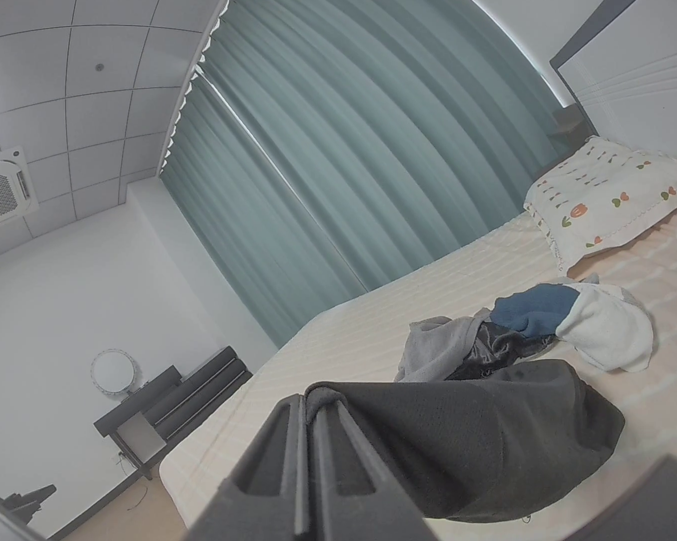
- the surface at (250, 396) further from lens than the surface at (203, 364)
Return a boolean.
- false
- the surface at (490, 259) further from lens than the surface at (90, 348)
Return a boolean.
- false
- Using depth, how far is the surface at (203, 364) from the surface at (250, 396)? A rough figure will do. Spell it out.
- one hundred eighty-nine centimetres
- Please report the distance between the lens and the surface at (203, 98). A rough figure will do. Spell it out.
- one hundred ninety-two centimetres
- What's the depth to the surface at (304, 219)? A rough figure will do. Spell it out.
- two hundred one centimetres
